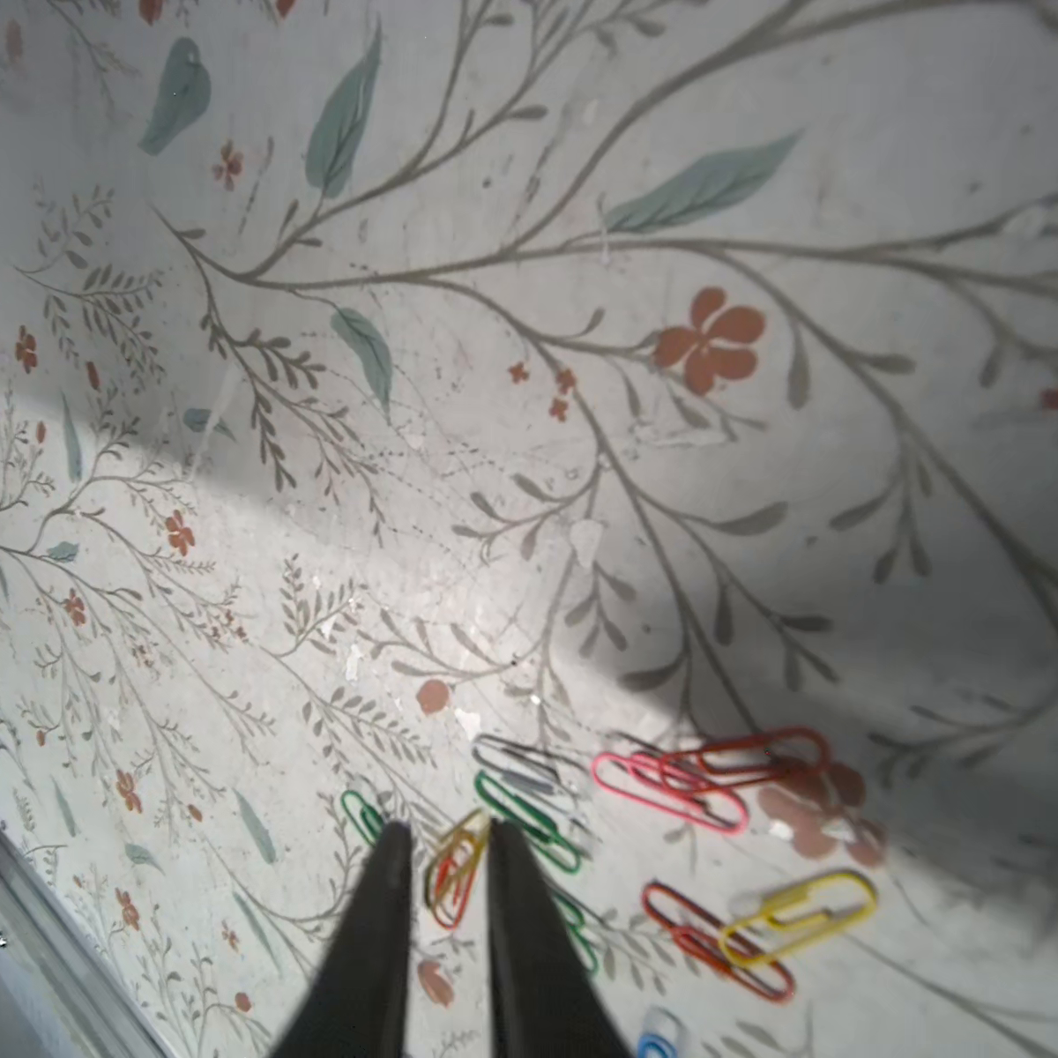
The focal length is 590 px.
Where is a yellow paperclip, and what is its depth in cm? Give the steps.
Position in the image: (819, 923)
Endpoints: (722, 951), (870, 882)
Apparent span = sqrt((870 - 722)**2 + (951 - 882)**2) = 163 px
Actual span ~ 3.1 cm
Distance from the camera = focal length * actual span / apparent span = 590 * 3.1 / 163 = 11.2 cm
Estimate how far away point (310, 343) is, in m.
0.145
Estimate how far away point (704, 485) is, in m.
0.101
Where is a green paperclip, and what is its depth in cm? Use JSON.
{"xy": [566, 857], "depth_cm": 13.0}
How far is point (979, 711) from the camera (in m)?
0.085
